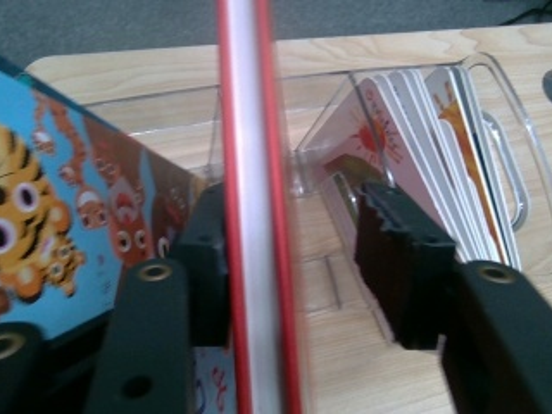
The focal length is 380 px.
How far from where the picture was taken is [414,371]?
0.320 m

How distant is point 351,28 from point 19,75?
50.06 inches

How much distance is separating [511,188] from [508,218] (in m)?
0.022

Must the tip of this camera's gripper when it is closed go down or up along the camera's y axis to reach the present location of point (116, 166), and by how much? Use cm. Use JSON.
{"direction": "up", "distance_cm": 1.9}

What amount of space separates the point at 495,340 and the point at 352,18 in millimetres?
1354

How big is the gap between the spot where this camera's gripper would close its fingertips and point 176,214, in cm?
11.3

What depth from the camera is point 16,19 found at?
0.995m

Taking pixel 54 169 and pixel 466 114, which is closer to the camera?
pixel 54 169

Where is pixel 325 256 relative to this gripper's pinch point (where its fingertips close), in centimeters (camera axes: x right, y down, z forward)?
(3.6, 4.0, 21.3)

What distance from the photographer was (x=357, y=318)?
1.048 feet

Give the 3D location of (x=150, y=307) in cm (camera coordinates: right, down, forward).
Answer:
(-2.1, 1.7, 6.2)

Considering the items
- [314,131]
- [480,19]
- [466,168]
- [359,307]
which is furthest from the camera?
[480,19]

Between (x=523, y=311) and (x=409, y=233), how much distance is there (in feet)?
0.080

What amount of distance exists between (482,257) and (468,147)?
64 mm

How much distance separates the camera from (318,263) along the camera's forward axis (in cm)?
32.2

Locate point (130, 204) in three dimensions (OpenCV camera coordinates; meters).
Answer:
(-0.063, -0.001, 0.159)

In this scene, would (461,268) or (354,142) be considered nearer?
(461,268)

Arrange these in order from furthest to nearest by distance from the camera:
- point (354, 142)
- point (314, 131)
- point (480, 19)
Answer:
point (480, 19)
point (314, 131)
point (354, 142)

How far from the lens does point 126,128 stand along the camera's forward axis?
0.216m

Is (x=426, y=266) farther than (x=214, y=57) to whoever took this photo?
No

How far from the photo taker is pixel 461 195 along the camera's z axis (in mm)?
210

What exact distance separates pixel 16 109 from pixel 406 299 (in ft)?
0.385

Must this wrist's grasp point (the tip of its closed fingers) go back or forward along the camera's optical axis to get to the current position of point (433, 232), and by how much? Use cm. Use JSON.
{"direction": "back", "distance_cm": 3.1}

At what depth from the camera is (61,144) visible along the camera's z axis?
0.122 metres

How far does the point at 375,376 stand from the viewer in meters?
0.312

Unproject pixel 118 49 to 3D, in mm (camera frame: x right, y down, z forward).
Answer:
(-448, -447, 1040)

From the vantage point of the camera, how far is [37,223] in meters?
0.103
